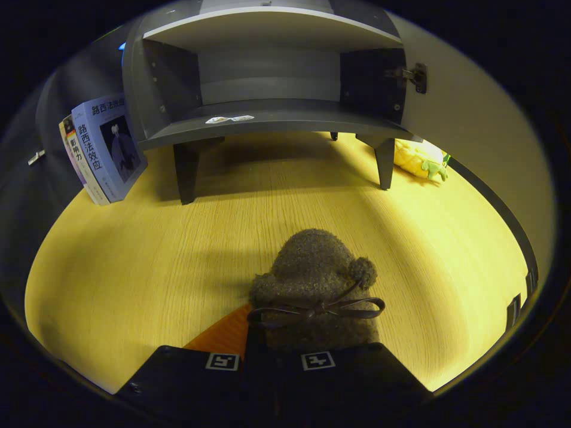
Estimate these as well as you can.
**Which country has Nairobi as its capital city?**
Kenya

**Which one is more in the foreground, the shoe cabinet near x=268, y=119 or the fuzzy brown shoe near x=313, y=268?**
fuzzy brown shoe

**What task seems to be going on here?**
Probably putting a fuzzy brown item in a cabinet

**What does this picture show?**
A wide-angle view from a gripper shows a fuzzy brown item with a bow in front of an open dark grey cabinet on a wood-grain surface, with books to the left and a yellow object to the right.

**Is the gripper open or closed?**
It looks mostly closed, with its fingers near each other.

